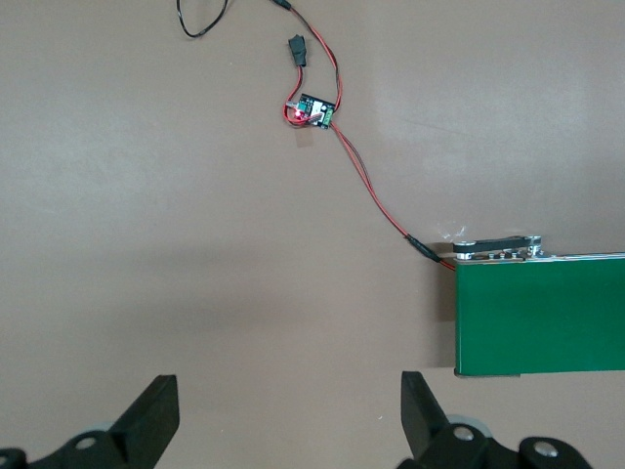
Question: In the approach direction, what's the distance between the fingertips and the small circuit board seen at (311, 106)?
Answer: 36.7 cm

Question: What horizontal-and-vertical displacement aligns the gripper with the small circuit board?
Answer: right 0.3 cm, up 20.9 cm

